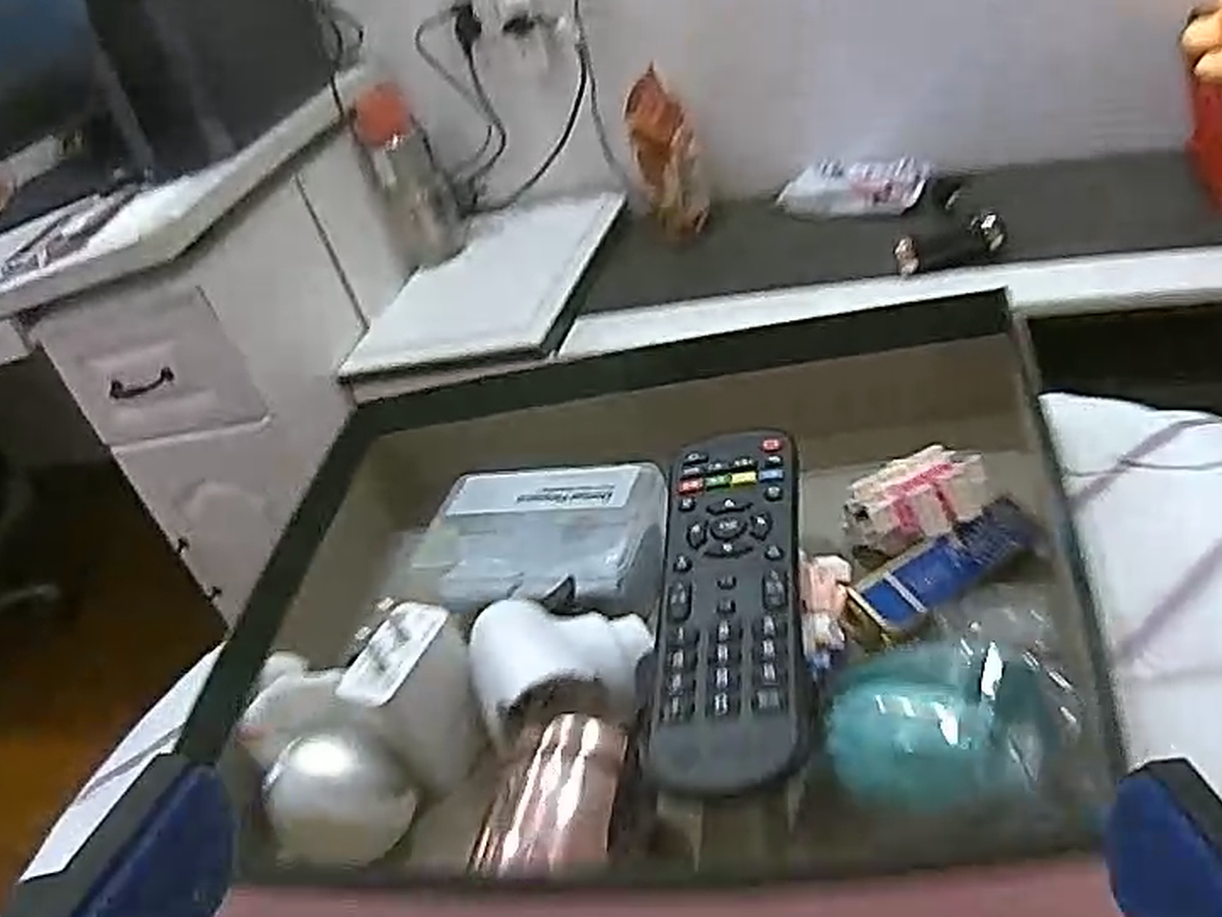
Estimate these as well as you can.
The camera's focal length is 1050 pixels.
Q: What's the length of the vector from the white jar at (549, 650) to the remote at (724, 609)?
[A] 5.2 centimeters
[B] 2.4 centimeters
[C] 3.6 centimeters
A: [A]
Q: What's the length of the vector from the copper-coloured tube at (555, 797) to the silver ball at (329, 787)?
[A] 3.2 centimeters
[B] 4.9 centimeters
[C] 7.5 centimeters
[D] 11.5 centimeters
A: [C]
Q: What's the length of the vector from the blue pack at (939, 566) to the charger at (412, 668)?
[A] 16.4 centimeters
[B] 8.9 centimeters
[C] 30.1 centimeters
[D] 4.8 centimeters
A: [A]
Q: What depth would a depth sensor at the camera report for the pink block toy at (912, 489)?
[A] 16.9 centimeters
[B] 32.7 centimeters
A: [B]
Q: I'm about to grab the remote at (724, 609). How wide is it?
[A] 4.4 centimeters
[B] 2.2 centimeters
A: [A]
